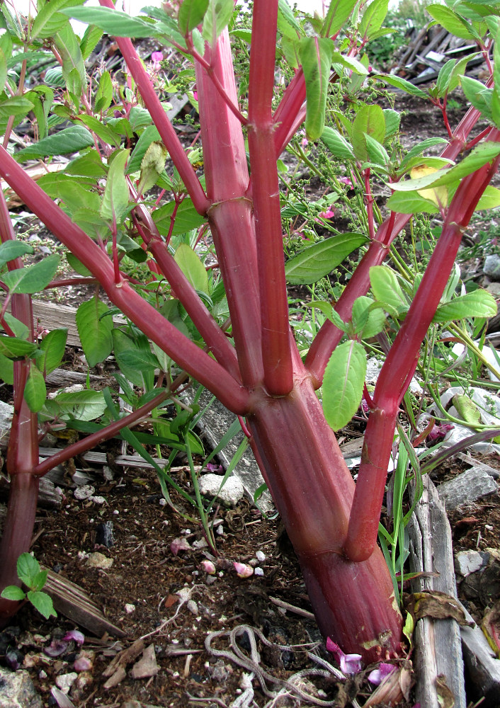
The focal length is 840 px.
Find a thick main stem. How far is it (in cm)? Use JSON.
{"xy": [324, 522], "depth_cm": 45.1}
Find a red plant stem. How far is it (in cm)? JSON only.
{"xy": [232, 209], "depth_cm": 46.8}
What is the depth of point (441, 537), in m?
0.527
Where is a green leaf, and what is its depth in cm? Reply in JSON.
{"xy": [316, 81], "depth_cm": 37.8}
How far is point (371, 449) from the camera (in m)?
0.440
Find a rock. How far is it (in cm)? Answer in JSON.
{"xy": [467, 488], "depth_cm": 55.9}
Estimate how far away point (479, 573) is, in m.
0.505
